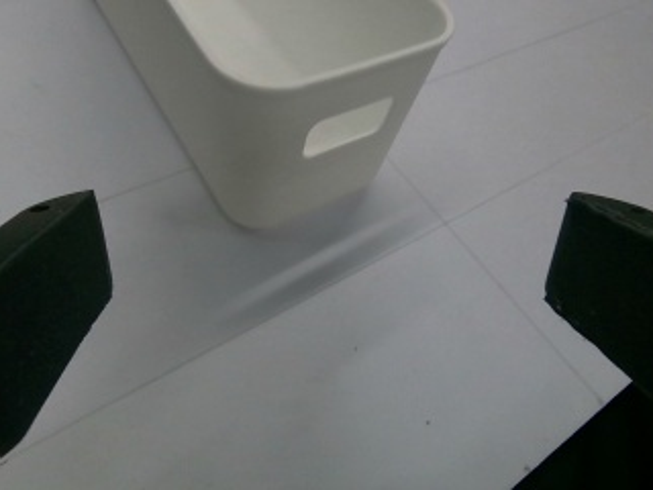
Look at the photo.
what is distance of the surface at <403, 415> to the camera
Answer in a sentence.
The camera sees the surface at <403, 415> at a depth of 7.2 inches.
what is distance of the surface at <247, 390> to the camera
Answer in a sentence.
The camera sees the surface at <247, 390> at a depth of 7.0 inches.
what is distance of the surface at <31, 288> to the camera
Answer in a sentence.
The camera sees the surface at <31, 288> at a depth of 2.5 inches.
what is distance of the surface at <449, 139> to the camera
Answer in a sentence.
The camera sees the surface at <449, 139> at a depth of 10.8 inches.
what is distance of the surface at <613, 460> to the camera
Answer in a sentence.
The camera sees the surface at <613, 460> at a depth of 7.5 inches.
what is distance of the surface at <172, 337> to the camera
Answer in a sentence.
The camera sees the surface at <172, 337> at a depth of 7.2 inches.
